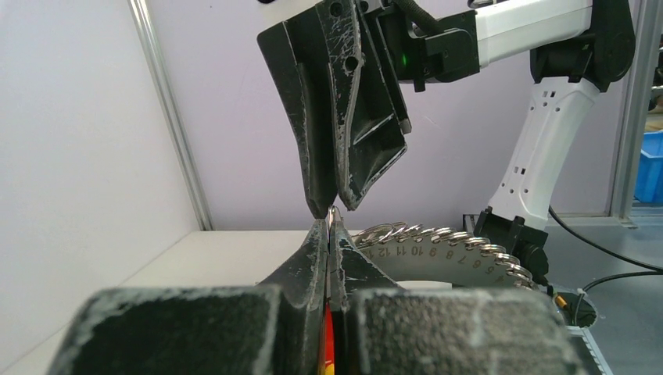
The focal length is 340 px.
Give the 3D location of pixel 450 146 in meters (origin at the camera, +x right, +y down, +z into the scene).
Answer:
(0.260, -0.098, 0.753)

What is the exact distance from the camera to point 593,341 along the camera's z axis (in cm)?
42.5

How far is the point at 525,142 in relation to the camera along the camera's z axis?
429 mm

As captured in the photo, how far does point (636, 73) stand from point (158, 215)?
106.3 centimetres

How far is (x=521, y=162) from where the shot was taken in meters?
0.432

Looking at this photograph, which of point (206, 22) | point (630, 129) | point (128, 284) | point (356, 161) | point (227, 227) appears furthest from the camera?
point (227, 227)

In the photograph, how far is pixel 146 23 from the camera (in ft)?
2.645

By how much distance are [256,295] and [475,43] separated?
0.330 m

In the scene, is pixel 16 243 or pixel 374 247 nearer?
pixel 374 247

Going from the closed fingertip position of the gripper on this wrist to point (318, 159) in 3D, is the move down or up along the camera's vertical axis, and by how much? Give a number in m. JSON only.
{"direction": "up", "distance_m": 0.033}

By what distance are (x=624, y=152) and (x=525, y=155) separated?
380 millimetres

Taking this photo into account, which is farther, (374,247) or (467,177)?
(467,177)

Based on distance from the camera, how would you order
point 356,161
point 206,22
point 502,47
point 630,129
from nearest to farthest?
1. point 356,161
2. point 502,47
3. point 630,129
4. point 206,22

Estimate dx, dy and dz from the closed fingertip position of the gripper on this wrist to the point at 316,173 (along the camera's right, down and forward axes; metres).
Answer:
(-0.007, -0.026, 0.022)

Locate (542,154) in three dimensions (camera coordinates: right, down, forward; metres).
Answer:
(0.258, -0.044, 0.415)

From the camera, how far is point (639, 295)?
0.489 meters

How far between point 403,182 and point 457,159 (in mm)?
135

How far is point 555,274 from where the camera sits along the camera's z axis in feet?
1.845

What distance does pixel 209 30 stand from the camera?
799 millimetres

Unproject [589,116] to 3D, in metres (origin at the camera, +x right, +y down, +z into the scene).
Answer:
(0.499, -0.145, 0.651)

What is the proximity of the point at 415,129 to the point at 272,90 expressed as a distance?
35.3 centimetres

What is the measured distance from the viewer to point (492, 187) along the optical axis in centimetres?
76.2

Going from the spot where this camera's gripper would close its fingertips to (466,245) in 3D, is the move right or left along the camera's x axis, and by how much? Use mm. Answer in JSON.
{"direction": "right", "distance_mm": 60}

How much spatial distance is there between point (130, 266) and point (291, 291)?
0.859 m

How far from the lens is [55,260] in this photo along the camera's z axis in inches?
24.62

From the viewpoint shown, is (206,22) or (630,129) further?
(206,22)

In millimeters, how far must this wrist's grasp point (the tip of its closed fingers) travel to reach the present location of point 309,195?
23
